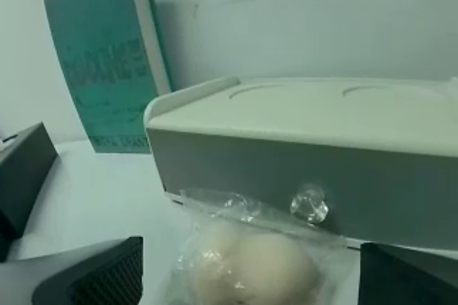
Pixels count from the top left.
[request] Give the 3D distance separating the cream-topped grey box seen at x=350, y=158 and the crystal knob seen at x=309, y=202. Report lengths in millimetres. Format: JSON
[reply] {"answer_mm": 31}
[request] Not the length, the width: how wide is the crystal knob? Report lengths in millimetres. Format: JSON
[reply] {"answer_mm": 19}
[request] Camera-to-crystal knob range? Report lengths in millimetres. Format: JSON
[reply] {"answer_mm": 105}
